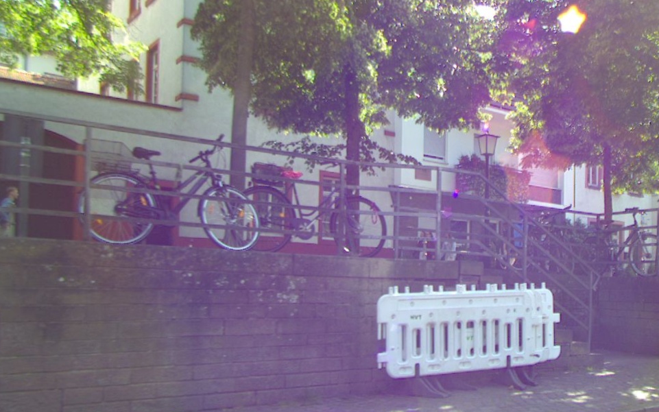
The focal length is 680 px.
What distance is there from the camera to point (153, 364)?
6.11 m

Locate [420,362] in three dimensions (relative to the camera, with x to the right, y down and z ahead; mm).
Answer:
(941, 1550, 6834)

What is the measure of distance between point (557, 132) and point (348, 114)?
6158mm

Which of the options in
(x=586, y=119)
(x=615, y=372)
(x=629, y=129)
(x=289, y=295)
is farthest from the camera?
(x=586, y=119)

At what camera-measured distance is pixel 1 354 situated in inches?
223

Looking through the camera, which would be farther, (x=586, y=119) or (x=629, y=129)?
(x=586, y=119)

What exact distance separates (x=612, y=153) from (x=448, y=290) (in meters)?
13.4

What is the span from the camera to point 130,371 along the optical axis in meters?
6.04

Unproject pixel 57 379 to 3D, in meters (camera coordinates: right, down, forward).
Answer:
(-2.18, 1.36, 5.78)

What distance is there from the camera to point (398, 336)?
682 centimetres

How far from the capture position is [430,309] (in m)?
6.96

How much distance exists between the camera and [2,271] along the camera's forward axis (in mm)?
5712

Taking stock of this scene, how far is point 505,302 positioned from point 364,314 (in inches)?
63.3

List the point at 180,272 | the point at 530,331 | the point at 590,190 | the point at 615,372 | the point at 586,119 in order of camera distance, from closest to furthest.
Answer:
the point at 180,272, the point at 530,331, the point at 615,372, the point at 586,119, the point at 590,190

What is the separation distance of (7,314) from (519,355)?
4986 mm

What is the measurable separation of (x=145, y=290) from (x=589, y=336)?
19.0ft

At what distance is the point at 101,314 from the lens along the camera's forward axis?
19.7ft

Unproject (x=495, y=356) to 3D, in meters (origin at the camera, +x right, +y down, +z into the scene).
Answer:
(1.81, 1.57, 7.17)

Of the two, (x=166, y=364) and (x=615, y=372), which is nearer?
(x=166, y=364)

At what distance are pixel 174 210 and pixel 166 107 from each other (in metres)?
13.7

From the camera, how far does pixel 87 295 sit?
5962mm

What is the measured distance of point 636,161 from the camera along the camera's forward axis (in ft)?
56.8

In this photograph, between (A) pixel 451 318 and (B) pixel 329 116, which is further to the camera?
(B) pixel 329 116
